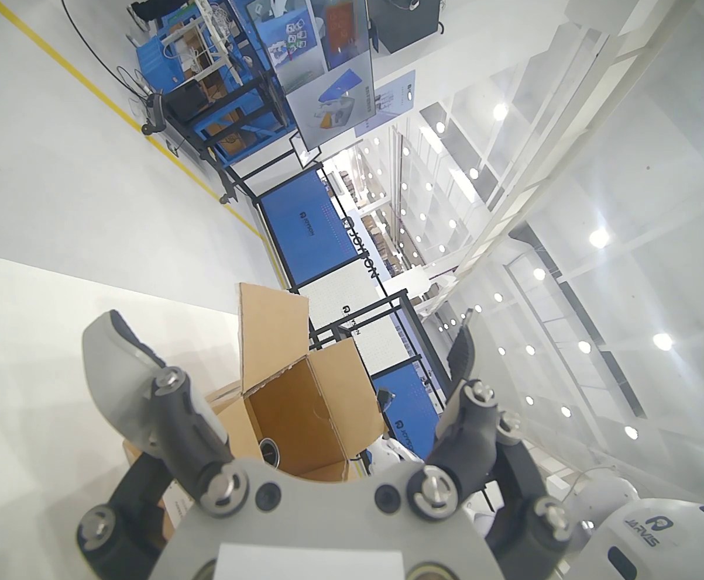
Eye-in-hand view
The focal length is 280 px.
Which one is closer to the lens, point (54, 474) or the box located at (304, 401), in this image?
point (54, 474)
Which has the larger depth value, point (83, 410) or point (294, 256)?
point (294, 256)
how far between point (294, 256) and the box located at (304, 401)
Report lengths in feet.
10.4
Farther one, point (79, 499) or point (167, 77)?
point (167, 77)
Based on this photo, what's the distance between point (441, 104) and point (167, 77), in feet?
12.8
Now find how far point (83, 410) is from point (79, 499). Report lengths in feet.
0.3
